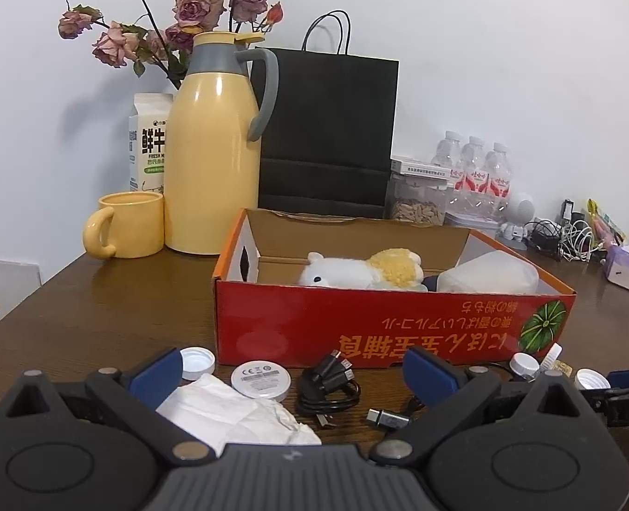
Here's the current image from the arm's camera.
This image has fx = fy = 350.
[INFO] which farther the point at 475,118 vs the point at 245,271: the point at 475,118
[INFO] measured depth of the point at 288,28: 58.8 cm
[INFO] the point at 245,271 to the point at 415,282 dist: 16.2 cm
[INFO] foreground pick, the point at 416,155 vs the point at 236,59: the point at 236,59
